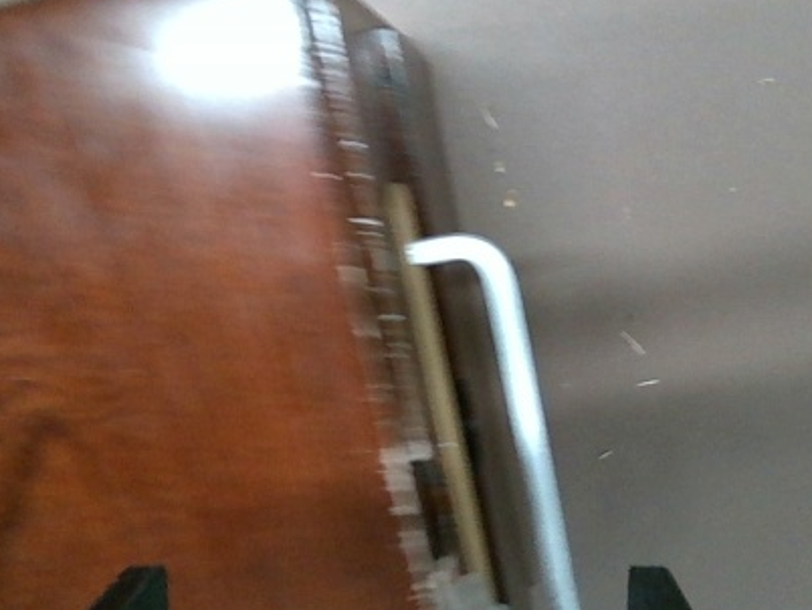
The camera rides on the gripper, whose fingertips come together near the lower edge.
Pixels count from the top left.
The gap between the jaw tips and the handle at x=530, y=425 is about 117 mm.
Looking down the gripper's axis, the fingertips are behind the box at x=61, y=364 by 65 mm.
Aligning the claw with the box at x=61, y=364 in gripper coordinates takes 102 mm to the left and 35 mm up.
